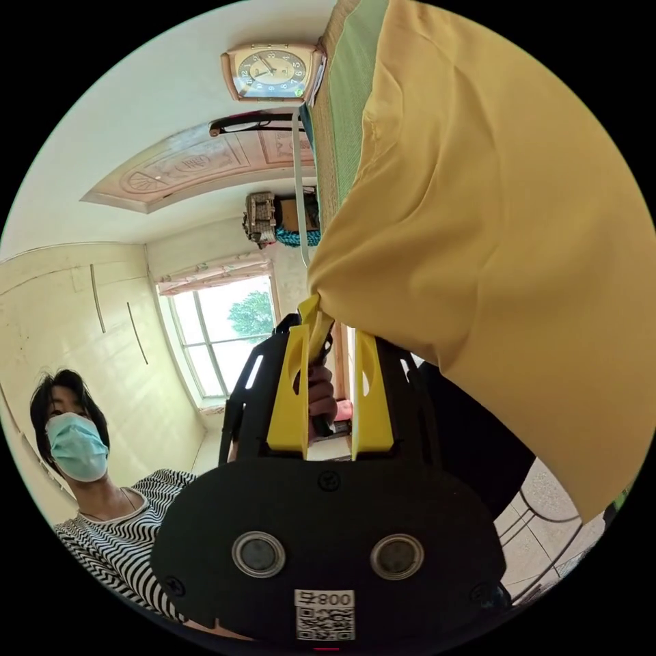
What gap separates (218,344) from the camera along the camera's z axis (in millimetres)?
3004

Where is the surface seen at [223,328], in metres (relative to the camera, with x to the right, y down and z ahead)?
(-1.790, -0.092, 2.905)

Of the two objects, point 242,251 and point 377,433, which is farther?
point 242,251

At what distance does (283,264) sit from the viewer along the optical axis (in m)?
2.532

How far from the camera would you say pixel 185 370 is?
294.3cm

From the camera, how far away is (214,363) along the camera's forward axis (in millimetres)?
3123

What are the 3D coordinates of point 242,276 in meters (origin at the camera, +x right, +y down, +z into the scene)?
(-1.232, -0.797, 2.442)

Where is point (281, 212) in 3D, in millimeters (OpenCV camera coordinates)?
(-542, -1305, 1789)

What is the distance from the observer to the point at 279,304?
277.2 centimetres

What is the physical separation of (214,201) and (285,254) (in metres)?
1.168

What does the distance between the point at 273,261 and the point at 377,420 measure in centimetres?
273.5

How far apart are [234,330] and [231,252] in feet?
4.120

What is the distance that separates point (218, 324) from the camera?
2863 mm

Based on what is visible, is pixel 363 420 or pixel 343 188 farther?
pixel 343 188

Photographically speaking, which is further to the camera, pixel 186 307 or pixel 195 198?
pixel 186 307

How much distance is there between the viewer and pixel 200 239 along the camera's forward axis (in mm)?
2167

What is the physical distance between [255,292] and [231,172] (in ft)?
5.666

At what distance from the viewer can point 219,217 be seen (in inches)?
79.27

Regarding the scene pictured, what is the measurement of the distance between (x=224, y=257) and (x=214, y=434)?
134.82 inches

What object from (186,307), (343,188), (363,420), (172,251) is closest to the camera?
(363,420)

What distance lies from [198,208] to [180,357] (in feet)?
8.335

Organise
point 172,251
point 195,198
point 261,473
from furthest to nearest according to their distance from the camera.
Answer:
point 172,251, point 195,198, point 261,473

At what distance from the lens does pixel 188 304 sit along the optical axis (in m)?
2.625
